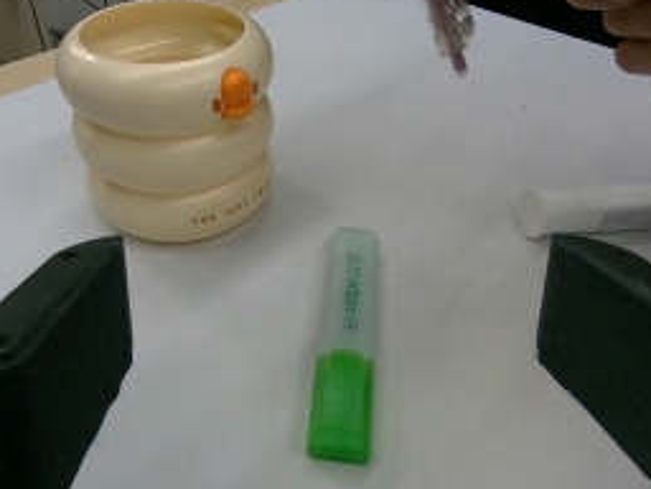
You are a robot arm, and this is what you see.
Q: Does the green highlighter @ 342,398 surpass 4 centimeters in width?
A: No.
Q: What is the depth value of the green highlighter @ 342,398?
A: 21.4 centimeters.
